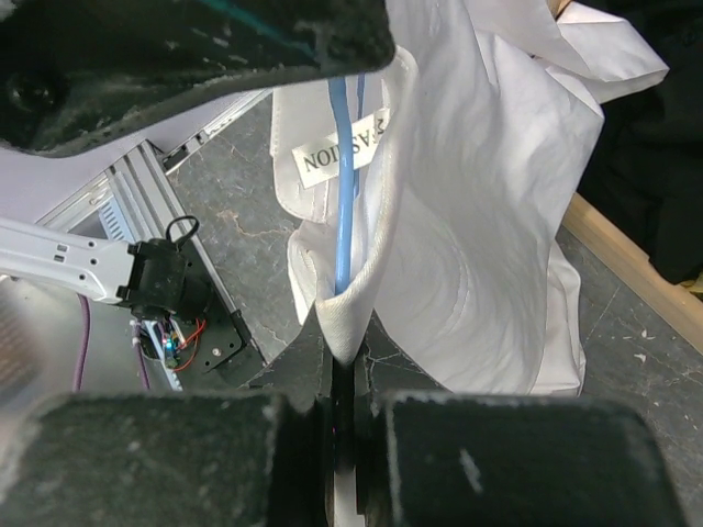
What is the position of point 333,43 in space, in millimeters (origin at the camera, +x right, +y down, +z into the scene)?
(-2, -28, 55)

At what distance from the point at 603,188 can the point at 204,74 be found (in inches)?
18.60

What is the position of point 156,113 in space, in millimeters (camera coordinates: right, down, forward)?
(-35, -27, 76)

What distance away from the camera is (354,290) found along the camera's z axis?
94 millimetres

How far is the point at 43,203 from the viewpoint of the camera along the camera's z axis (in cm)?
70.5

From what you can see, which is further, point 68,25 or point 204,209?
point 204,209

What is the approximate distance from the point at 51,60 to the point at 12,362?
2.491 ft

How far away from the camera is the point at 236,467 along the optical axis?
0.03 meters

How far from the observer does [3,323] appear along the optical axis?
676 millimetres

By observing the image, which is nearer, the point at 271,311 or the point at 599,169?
the point at 599,169

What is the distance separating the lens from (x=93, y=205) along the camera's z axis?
70.1 cm

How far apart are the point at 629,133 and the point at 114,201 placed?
2.339 feet

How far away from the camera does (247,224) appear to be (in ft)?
2.02

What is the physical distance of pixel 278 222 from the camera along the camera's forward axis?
1.977 feet

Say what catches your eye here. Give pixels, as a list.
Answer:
- shirt [484,220]

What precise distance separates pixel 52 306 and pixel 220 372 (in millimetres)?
325

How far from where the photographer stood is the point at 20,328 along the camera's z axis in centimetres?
66.4

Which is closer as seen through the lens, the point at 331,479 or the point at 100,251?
the point at 331,479
